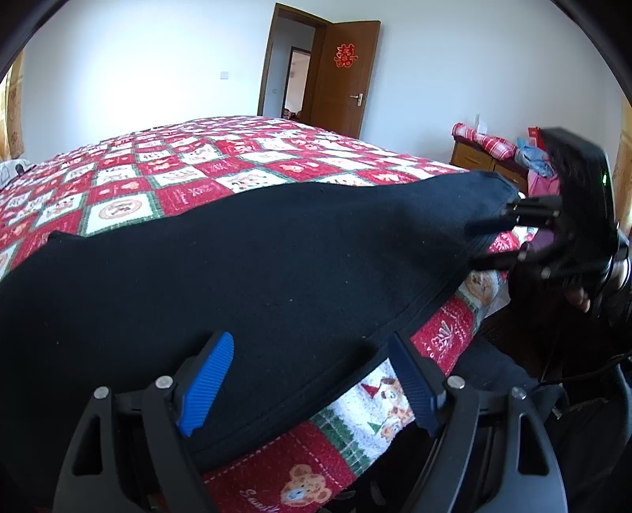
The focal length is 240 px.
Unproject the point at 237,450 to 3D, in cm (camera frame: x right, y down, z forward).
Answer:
(-3.0, 7.7, 8.0)

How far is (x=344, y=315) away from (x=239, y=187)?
21.6 cm

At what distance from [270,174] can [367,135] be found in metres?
2.547

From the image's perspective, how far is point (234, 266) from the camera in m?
0.140

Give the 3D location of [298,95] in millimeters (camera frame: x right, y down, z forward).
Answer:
(-183, -3265, 3682)

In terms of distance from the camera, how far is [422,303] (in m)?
0.161

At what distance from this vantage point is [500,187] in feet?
1.054

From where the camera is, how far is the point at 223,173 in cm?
32.0

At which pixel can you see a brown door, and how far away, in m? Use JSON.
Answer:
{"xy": [348, 75], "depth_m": 2.064}

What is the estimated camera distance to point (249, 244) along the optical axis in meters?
0.154

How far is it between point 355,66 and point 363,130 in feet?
2.648

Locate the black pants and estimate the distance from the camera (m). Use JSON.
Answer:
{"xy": [245, 268], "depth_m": 0.141}

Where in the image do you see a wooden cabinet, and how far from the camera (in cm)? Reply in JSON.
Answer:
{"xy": [478, 157], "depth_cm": 121.9}

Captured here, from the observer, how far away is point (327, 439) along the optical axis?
10.1 centimetres

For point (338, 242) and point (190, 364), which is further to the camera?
point (338, 242)

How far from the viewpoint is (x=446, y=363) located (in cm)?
16.2

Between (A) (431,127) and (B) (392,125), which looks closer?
(A) (431,127)

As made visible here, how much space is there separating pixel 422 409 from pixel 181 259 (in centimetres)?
14.5

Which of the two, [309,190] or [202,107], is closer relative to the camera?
[309,190]

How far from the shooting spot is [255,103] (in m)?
2.137
